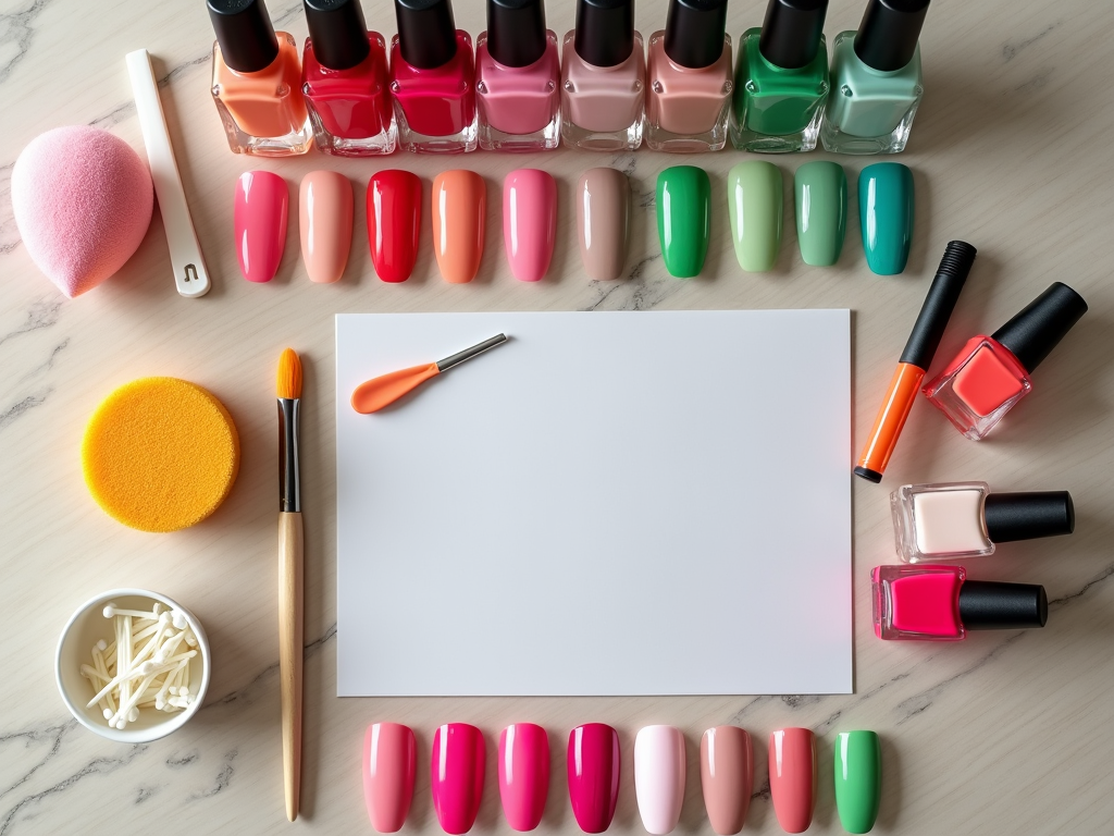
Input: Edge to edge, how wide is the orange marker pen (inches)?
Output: 0.5 inches
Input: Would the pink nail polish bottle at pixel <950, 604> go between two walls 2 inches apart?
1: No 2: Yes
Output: 2
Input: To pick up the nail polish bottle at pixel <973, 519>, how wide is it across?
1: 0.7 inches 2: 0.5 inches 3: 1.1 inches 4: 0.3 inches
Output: 3
